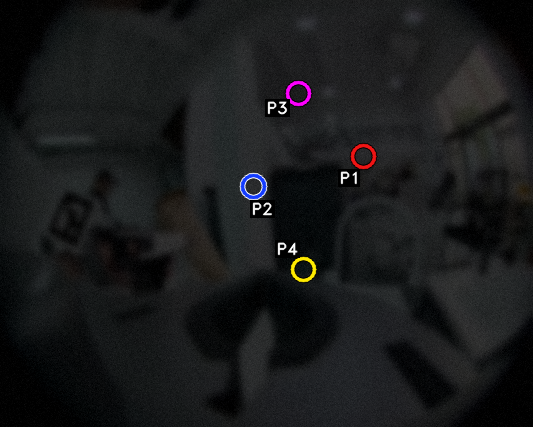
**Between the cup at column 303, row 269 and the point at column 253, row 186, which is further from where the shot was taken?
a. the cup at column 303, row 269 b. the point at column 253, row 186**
b. the point at column 253, row 186

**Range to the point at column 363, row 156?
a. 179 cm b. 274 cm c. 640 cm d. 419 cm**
d. 419 cm

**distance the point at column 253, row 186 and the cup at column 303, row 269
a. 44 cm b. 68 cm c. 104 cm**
a. 44 cm

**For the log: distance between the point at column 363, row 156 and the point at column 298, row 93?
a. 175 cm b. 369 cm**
b. 369 cm

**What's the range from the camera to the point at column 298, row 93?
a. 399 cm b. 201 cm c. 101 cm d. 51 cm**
a. 399 cm

